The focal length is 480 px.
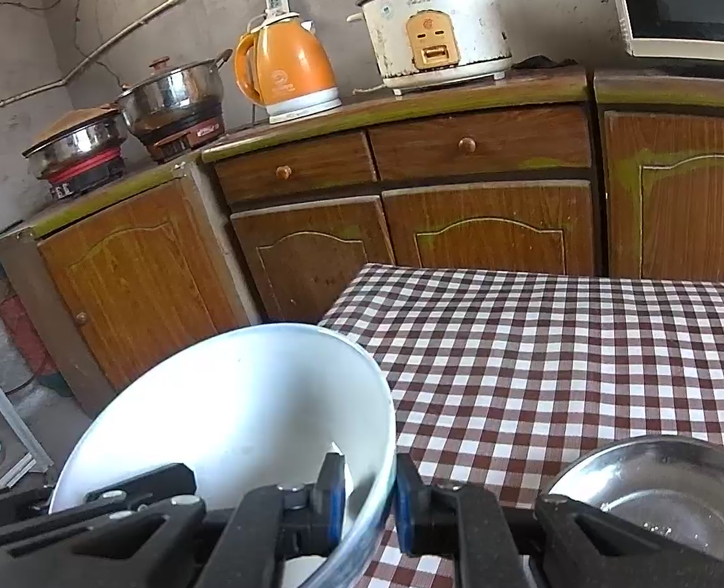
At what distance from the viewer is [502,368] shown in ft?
1.608

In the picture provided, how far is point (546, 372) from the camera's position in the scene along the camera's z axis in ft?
1.528

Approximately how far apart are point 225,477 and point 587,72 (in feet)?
2.849

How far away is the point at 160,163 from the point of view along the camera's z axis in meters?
1.094

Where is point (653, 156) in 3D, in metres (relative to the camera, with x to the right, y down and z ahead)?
(0.421, -0.212, 0.594)

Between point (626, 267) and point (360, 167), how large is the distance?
482mm

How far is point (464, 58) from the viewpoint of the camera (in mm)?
771

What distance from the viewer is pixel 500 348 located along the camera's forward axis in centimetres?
51.9

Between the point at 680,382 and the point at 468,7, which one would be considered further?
the point at 468,7

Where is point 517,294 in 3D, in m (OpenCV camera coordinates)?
(0.206, -0.002, 0.620)

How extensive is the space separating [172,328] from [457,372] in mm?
793

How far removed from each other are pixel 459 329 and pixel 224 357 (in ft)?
1.407

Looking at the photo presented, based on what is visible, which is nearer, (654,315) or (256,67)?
(654,315)

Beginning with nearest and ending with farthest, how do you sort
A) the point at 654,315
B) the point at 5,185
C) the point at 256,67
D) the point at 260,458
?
the point at 260,458, the point at 654,315, the point at 256,67, the point at 5,185

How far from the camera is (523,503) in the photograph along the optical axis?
337mm

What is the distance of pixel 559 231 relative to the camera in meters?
0.737

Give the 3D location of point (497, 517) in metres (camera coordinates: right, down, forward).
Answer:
(0.025, 0.040, 0.079)

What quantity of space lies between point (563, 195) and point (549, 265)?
12.6 centimetres

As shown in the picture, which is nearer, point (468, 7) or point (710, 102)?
point (710, 102)

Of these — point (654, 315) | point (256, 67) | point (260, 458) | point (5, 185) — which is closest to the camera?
point (260, 458)

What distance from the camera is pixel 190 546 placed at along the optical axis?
0.074 metres

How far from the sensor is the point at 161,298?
1043 millimetres

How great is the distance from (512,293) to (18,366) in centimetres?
186.6
